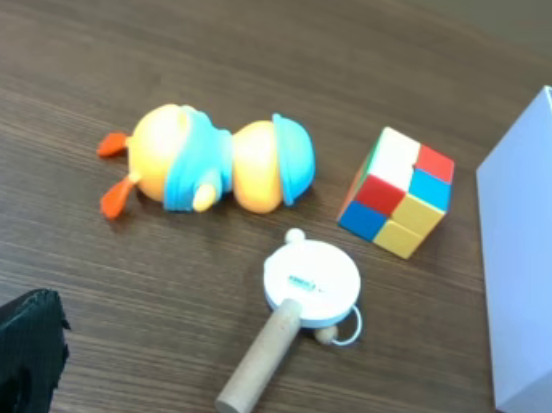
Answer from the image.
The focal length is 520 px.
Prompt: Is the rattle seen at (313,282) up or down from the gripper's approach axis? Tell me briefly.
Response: It's down in the gripper's frame.

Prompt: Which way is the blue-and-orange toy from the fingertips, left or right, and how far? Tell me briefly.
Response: That's 6.2 cm to the left.

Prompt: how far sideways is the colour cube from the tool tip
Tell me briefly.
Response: Approximately 4.8 cm to the right.

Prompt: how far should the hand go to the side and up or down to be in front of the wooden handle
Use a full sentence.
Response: 2.9 cm to the left and 12.4 cm down should do it.

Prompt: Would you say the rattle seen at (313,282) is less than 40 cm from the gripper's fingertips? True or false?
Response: true

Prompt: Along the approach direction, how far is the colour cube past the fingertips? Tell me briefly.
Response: Roughly 17.9 cm ahead of the tips.

